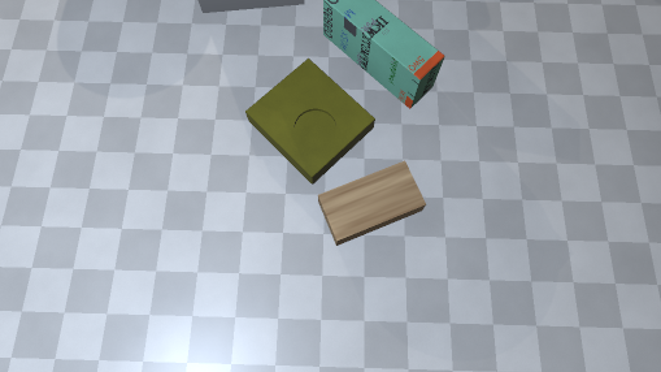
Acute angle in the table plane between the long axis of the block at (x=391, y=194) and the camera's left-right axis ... 22°
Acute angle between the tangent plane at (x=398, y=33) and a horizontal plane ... 0°
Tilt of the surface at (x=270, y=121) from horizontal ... 0°
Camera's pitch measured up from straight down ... 17°
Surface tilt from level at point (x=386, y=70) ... 90°
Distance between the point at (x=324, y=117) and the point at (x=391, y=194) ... 3.3 in
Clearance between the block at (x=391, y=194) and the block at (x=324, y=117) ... 0.6 in
